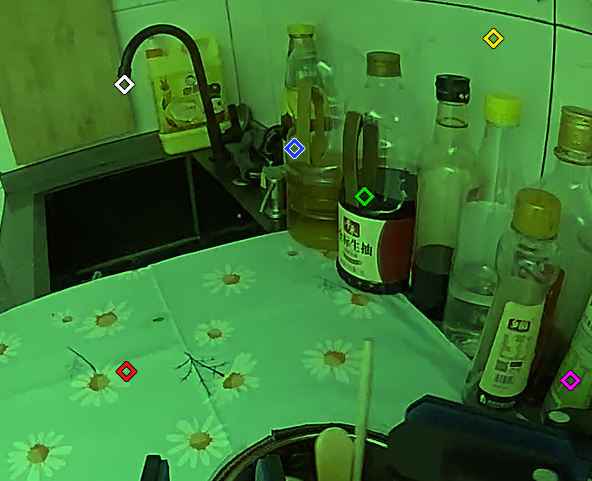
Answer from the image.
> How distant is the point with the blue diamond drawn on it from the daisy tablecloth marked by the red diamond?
I'd say 33.3 centimetres.
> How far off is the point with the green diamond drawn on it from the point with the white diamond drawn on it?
Somewhere around 65.8 centimetres.
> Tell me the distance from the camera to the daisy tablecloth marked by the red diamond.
48.6 centimetres, roughly.
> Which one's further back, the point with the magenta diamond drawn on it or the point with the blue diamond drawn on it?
The point with the blue diamond drawn on it, it's more distant.
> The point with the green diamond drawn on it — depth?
The depth is 54.6 centimetres.
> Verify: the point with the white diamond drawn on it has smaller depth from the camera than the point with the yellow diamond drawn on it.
No
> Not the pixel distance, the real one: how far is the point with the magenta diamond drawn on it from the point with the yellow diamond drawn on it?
~30.3 centimetres
